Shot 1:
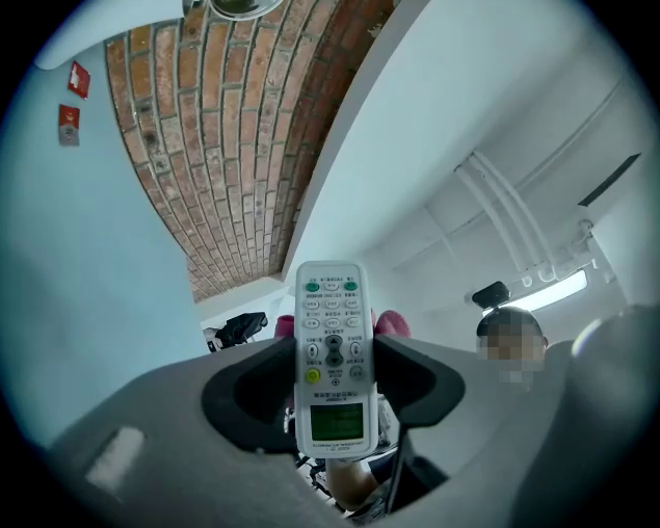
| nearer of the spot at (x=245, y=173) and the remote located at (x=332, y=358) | remote located at (x=332, y=358) |
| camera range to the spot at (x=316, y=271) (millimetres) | 112 |
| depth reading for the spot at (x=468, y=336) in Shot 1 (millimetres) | 1863 |
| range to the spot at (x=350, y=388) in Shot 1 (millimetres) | 91 |
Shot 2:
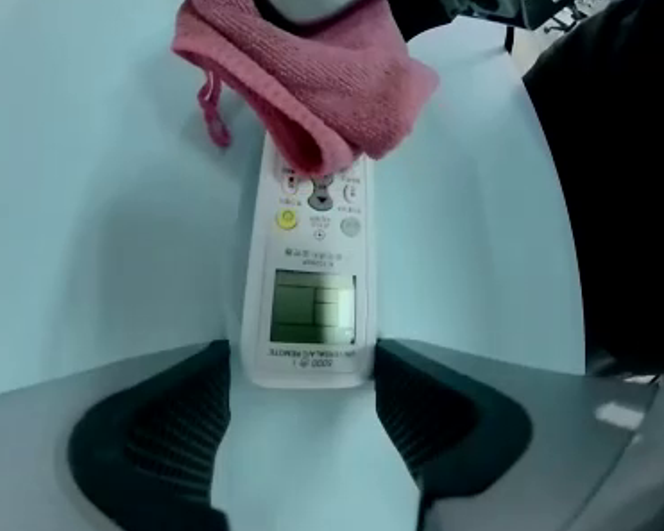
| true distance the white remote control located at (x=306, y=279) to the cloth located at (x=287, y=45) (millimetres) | 79 |
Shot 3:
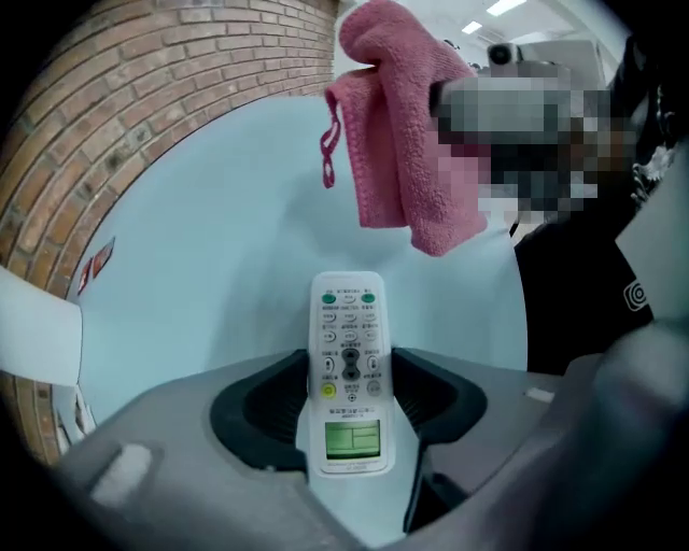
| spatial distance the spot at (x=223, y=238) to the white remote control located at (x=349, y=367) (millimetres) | 156 |
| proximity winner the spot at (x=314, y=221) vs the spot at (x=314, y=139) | spot at (x=314, y=221) |
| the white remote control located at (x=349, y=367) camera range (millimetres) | 80 |
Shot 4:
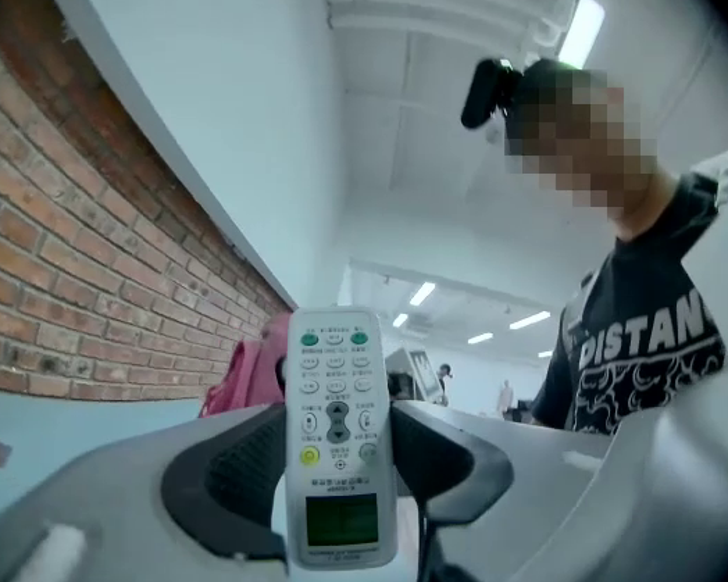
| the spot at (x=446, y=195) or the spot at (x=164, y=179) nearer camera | spot at (x=164, y=179) |
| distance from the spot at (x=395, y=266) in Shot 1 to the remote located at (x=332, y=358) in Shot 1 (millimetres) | 2718 |
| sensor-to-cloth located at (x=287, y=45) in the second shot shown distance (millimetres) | 62 |
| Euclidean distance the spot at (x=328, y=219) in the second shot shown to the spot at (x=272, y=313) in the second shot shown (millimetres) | 42 |
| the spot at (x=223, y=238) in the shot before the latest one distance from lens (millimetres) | 133 |
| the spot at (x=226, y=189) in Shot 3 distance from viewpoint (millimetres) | 163 |
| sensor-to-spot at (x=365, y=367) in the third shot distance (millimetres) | 80 |
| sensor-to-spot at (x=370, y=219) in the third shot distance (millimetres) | 84 |
